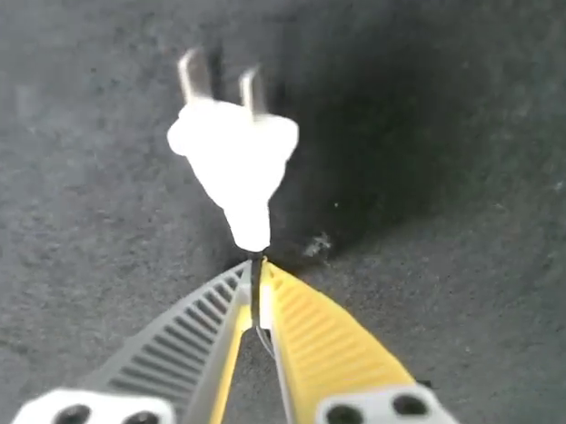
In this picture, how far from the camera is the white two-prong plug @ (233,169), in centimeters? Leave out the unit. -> 10.2
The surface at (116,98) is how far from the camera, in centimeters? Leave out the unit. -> 10.3
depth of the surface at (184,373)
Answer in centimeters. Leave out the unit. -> 8.5
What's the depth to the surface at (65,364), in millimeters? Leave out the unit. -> 172
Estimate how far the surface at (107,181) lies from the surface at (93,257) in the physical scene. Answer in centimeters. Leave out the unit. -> 3.3
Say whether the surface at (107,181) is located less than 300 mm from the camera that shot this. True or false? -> True.
